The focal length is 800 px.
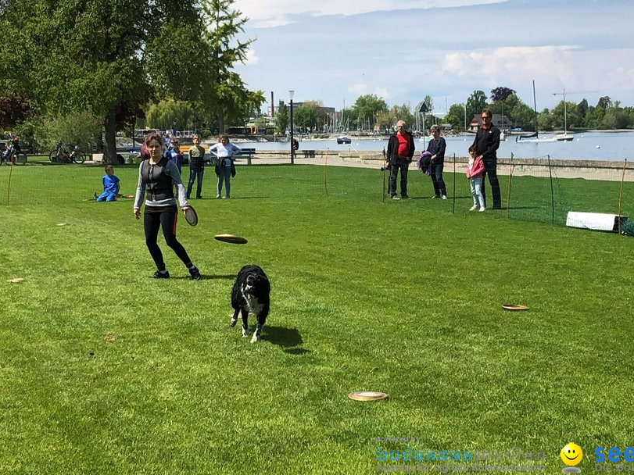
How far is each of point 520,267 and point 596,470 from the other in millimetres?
6870

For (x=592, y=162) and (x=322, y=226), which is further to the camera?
(x=592, y=162)

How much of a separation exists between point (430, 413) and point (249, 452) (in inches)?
51.1

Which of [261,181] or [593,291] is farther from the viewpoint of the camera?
[261,181]

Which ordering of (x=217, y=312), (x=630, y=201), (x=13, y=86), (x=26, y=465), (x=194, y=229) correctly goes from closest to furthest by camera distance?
(x=26, y=465) < (x=217, y=312) < (x=194, y=229) < (x=630, y=201) < (x=13, y=86)

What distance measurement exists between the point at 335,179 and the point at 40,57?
66.0ft

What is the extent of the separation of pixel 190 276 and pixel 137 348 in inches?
127

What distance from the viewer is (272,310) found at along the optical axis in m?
8.28

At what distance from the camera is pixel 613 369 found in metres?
6.29

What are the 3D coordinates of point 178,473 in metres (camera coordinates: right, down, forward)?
(-0.77, 1.32, 4.45)

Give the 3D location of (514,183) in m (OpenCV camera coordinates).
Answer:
(6.14, -1.67, 24.76)

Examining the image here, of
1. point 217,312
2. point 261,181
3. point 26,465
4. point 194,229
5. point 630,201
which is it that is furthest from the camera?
point 261,181

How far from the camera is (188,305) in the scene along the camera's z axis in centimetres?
852

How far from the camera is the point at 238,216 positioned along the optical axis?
711 inches

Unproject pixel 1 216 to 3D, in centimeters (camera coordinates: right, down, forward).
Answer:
(-676, -44, 1709)

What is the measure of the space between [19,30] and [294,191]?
25.1 m

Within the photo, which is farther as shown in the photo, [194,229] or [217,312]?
[194,229]

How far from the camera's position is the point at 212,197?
2321 cm

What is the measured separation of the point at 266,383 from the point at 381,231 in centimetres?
939

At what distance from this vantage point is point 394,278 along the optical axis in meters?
10.3

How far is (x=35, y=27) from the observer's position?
42.4 m

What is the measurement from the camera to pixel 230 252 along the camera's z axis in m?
12.4

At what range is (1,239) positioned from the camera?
44.6 ft
